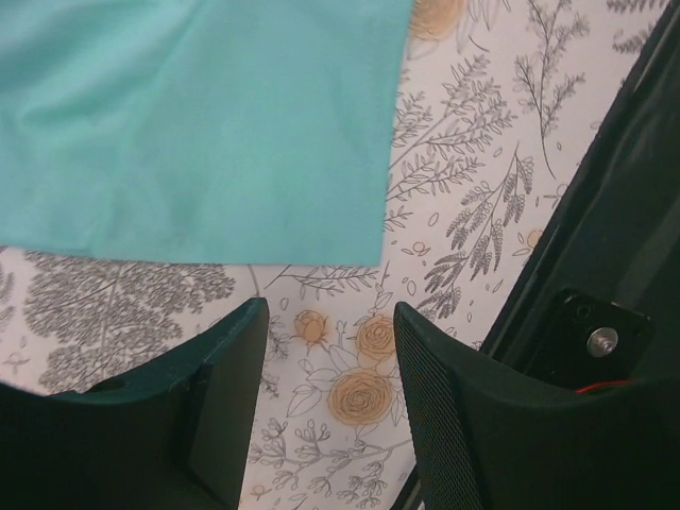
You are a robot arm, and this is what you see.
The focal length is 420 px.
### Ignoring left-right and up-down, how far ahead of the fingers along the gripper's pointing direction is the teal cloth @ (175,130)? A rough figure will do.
89 millimeters.

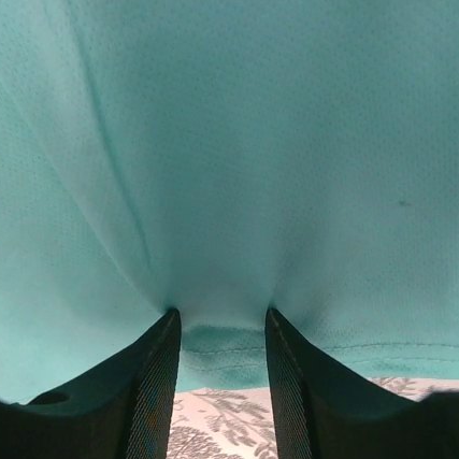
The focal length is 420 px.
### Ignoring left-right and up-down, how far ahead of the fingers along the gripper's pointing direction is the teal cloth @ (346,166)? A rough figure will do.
9 millimeters.

